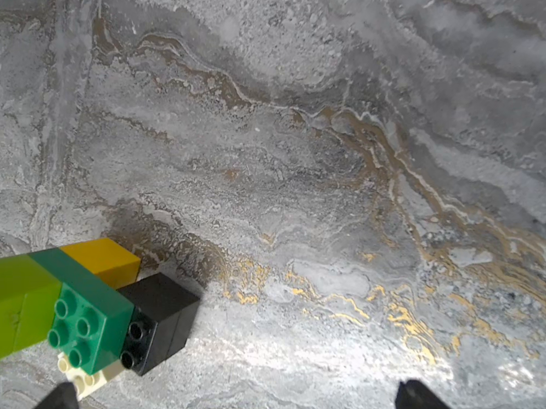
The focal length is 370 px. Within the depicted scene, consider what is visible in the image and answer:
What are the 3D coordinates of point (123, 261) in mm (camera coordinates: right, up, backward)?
(-92, -32, -217)

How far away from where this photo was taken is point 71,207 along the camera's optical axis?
247 mm

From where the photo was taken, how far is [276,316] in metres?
0.204

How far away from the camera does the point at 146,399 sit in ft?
0.780

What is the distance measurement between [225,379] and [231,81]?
16.0 centimetres

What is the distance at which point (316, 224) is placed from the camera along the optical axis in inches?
7.58

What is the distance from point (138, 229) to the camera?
230mm

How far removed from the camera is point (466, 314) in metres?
0.174

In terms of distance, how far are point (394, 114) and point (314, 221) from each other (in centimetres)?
6.2

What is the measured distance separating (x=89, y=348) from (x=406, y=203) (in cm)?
16.4

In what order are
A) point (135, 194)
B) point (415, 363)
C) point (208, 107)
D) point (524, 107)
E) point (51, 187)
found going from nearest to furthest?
point (524, 107) < point (415, 363) < point (208, 107) < point (135, 194) < point (51, 187)

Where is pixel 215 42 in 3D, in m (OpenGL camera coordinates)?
(-0.033, 0.085, -0.203)

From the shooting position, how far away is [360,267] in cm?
18.7

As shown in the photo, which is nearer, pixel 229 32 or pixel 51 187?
pixel 229 32

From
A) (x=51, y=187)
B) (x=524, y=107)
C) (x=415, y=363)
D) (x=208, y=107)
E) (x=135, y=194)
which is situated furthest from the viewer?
(x=51, y=187)

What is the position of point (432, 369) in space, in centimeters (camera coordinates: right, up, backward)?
(7.3, -7.1, -18.0)

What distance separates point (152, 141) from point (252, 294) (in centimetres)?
10.5

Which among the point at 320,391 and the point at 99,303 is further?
the point at 320,391

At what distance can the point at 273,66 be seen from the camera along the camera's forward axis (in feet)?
0.634

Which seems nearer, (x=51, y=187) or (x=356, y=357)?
(x=356, y=357)

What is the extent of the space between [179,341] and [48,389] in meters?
0.141

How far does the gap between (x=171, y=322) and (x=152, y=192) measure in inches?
2.95

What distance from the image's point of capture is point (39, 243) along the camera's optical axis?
0.853ft
